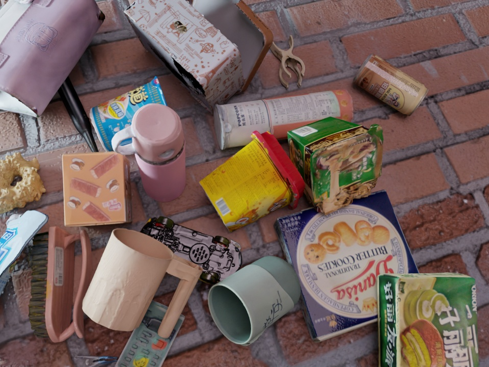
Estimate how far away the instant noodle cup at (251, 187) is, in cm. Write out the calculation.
Opposite edges: (213, 207), (290, 159)
Actual span ≈ 13.1 cm
Span in pixels = √((290 − 213)² + (207 − 159)²) = 91 px
Focal length ≈ 470 px
Distance from the camera = focal length × actual span ÷ span in pixels = 470 × 13.1 ÷ 91 = 67.7 cm
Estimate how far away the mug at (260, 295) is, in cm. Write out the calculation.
Opposite edges: (215, 324), (296, 275)
Actual span ≈ 12.8 cm
Span in pixels = √((296 − 215)² + (324 − 275)²) = 95 px
Distance from the camera = focal length × actual span ÷ span in pixels = 470 × 12.8 ÷ 95 = 63.3 cm
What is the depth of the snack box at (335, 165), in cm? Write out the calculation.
Opposite edges: (327, 117), (327, 213)
Actual span ≈ 14.2 cm
Span in pixels = 213 − 117 = 96 px
Distance from the camera = focal length × actual span ÷ span in pixels = 470 × 14.2 ÷ 96 = 69.5 cm
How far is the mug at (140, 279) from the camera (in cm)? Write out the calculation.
Opposite edges: (155, 239), (115, 330)
Actual span ≈ 12.8 cm
Span in pixels = √((155 − 115)² + (330 − 239)²) = 99 px
Distance from the camera = focal length × actual span ÷ span in pixels = 470 × 12.8 ÷ 99 = 60.8 cm
